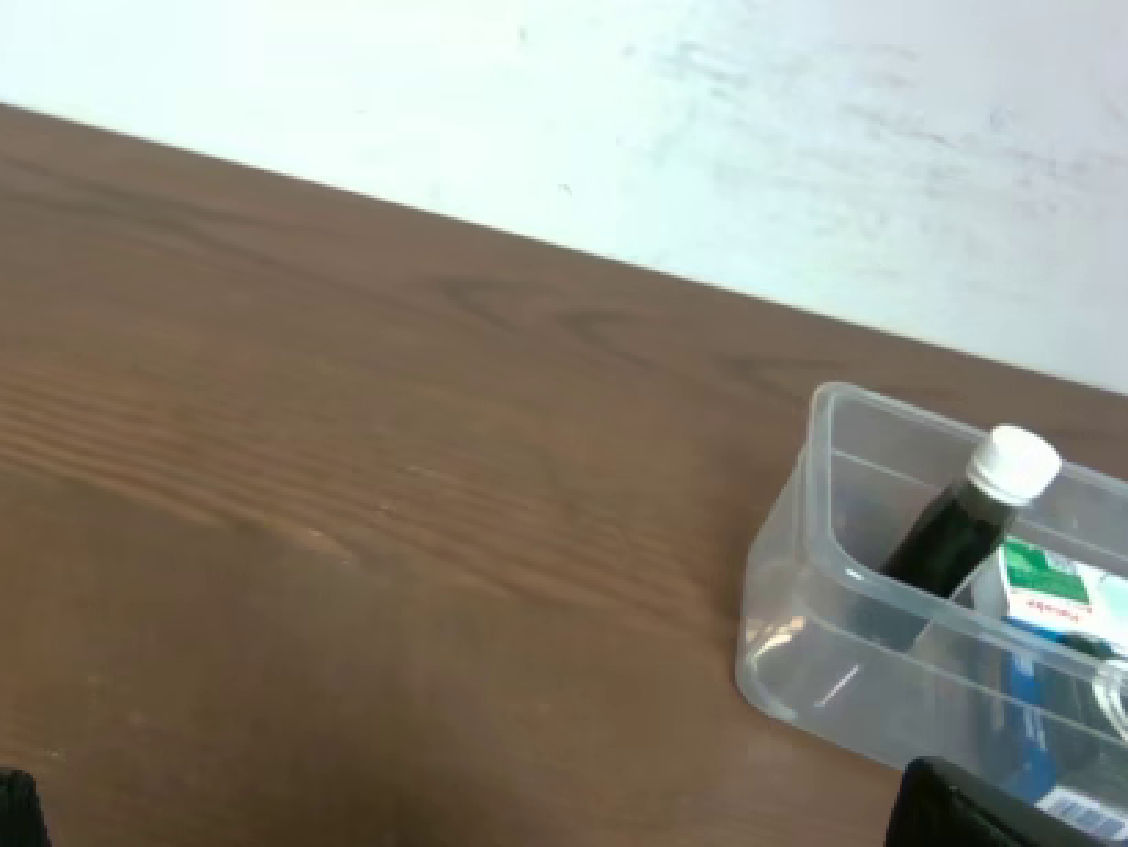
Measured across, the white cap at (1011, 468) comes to 2.8cm.
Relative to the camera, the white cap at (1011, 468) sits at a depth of 36.0cm.
